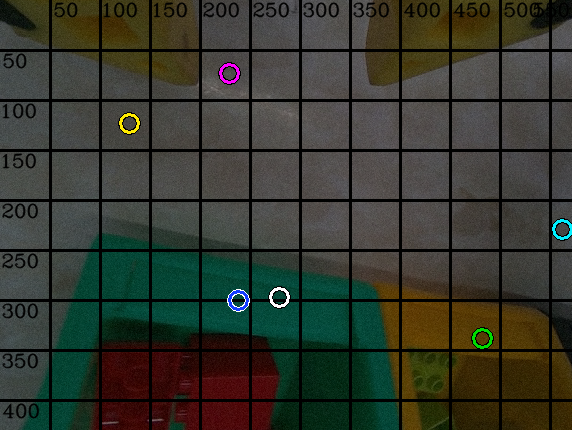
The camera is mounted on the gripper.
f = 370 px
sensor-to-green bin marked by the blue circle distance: 5.7 inches
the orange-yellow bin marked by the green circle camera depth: 7.4 inches
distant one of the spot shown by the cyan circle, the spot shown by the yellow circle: the spot shown by the cyan circle
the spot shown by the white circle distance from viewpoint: 5.9 inches
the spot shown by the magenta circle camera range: 6.1 inches
